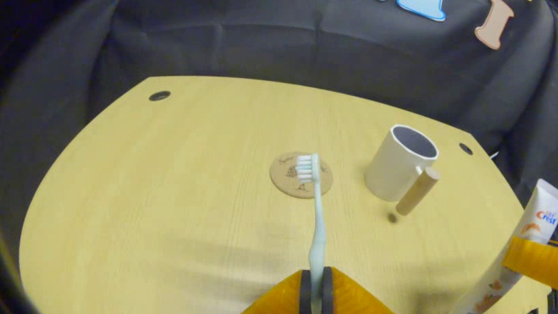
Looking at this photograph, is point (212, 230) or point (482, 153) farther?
point (482, 153)

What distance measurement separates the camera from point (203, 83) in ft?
1.825

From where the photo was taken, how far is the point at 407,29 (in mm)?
492

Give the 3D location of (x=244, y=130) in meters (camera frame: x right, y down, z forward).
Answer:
(-0.063, -0.055, 0.391)

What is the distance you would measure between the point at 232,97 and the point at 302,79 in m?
0.282

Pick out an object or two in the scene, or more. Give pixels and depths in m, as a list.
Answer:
- light wooden table [152, 206]: 0.245 m

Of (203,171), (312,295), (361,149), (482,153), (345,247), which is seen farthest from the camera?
(482,153)

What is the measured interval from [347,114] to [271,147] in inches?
9.38

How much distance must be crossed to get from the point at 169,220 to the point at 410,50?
0.782m

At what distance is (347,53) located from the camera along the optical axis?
23.22 inches

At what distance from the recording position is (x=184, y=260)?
197 millimetres

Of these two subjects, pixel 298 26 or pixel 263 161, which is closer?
pixel 263 161

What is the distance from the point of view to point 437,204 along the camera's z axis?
30.2 centimetres

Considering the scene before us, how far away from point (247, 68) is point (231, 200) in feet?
1.843

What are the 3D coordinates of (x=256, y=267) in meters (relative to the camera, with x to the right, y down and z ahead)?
(-0.028, 0.128, 0.203)

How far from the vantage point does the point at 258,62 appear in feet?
2.141

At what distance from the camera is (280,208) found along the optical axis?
0.268m

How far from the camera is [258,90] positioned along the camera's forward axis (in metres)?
0.536
